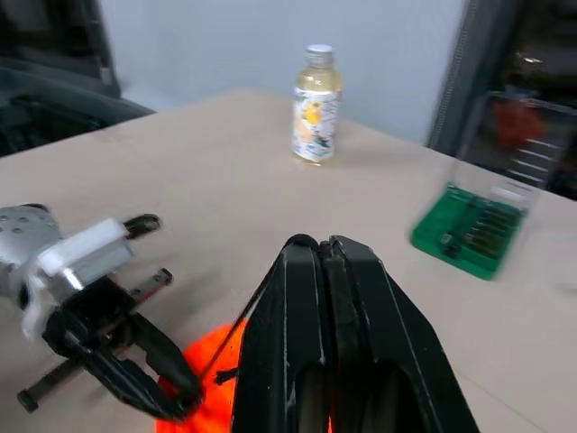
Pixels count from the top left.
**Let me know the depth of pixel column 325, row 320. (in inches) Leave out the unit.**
2.5

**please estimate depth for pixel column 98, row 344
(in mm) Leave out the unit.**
227

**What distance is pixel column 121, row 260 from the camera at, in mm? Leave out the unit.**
230

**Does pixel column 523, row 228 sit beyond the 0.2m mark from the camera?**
yes

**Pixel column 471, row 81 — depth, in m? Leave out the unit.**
0.691

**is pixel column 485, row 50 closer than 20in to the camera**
no

